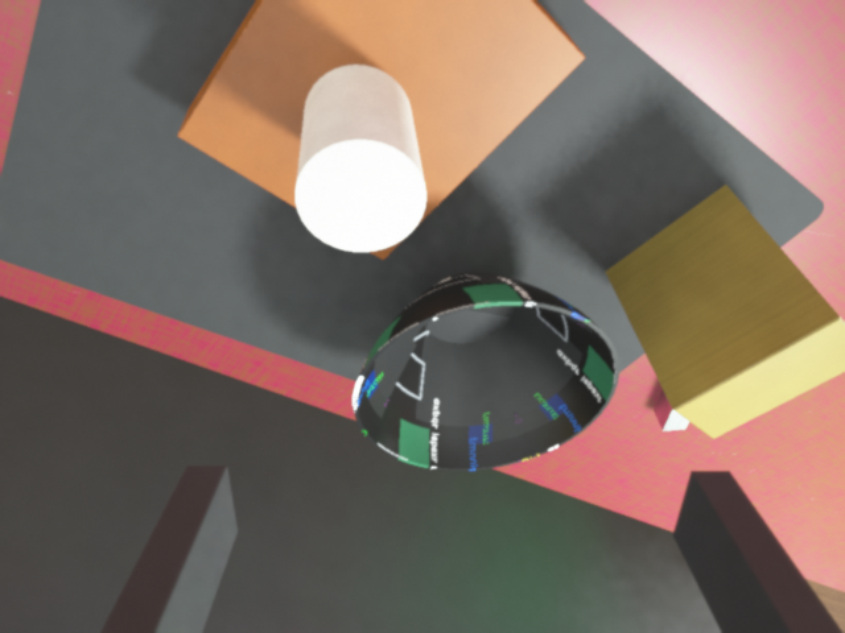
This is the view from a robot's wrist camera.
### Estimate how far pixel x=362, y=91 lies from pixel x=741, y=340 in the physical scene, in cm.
19.8 cm.

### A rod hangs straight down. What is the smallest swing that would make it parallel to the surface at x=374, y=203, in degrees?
90°.

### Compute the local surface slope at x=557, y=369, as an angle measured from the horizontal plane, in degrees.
59°.

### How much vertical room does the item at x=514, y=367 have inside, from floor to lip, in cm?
6.6 cm.

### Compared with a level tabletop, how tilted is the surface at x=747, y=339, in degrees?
90°.

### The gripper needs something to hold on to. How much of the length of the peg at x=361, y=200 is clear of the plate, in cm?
6.0 cm.

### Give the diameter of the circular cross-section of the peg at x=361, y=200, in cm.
4.4 cm.

